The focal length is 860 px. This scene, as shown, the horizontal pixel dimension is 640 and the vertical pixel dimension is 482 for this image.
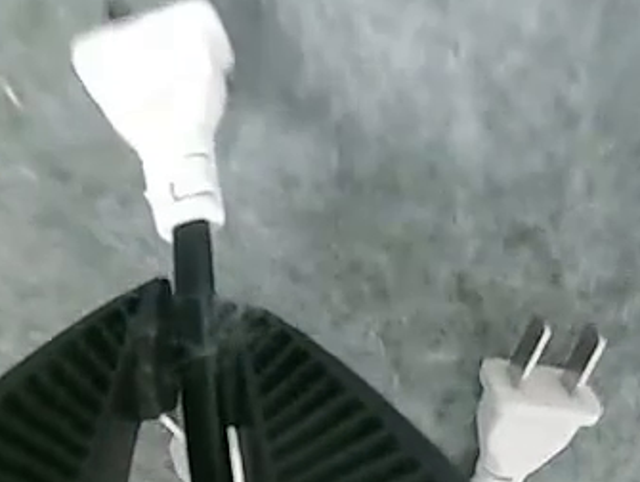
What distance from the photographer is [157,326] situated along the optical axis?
114 mm

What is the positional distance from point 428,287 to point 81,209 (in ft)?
0.24

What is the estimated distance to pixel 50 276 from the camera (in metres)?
0.17

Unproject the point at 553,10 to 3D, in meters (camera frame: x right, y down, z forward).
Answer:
(0.043, -0.043, 0.162)

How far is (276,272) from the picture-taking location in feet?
0.58

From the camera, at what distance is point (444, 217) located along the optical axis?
0.18 meters

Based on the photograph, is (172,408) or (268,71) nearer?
(172,408)

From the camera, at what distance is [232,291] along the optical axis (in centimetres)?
17.6

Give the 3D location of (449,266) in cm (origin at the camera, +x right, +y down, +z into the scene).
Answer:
(2.7, 0.5, 18.2)

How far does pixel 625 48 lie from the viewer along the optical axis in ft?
0.55

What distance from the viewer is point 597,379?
0.667 ft

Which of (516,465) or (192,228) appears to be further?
(516,465)

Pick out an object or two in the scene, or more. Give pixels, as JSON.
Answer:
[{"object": "black cord", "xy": [192, 259]}]

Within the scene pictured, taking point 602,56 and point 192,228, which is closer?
point 192,228

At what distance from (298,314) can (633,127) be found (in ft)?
0.25

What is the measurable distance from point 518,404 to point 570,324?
2.1 centimetres

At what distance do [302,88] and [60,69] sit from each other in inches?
1.75

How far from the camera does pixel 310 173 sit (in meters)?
0.17
